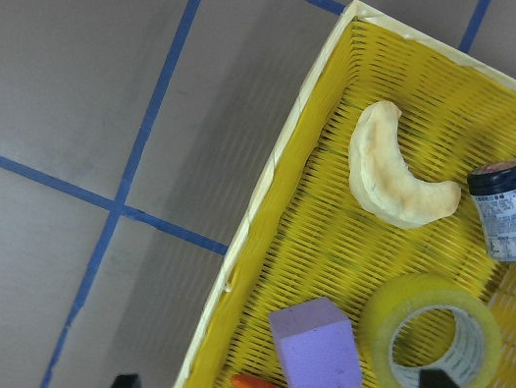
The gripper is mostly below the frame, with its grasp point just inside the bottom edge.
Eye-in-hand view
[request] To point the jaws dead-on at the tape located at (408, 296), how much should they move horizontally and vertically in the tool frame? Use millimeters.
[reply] In the gripper's own frame, pointing the fingers straight at the tape located at (408, 296) calls for a shift of 124 mm right and 30 mm down.
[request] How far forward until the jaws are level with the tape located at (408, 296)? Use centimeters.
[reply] Still 22.0 cm.
